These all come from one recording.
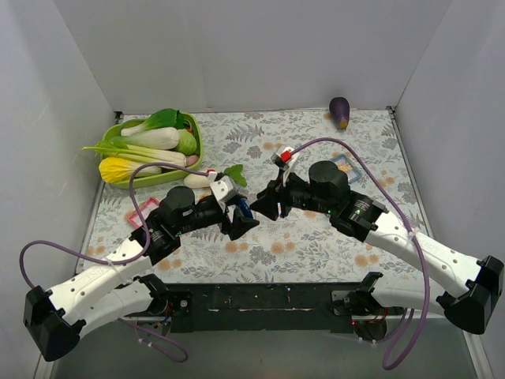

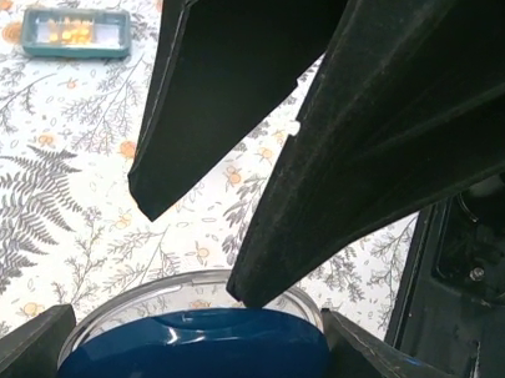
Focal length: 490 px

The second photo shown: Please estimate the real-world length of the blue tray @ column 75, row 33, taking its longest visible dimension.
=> 11.6 cm.
